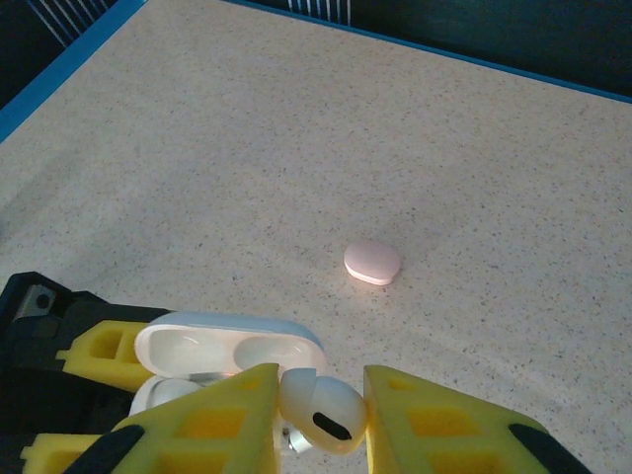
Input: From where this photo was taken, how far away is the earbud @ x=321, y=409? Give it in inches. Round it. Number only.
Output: 3
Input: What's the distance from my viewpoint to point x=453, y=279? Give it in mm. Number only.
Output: 409
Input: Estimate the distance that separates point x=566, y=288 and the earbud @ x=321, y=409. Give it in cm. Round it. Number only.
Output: 40
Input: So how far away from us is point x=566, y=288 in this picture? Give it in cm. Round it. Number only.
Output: 39
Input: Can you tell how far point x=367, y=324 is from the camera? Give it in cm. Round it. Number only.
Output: 40
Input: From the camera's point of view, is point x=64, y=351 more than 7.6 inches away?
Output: no
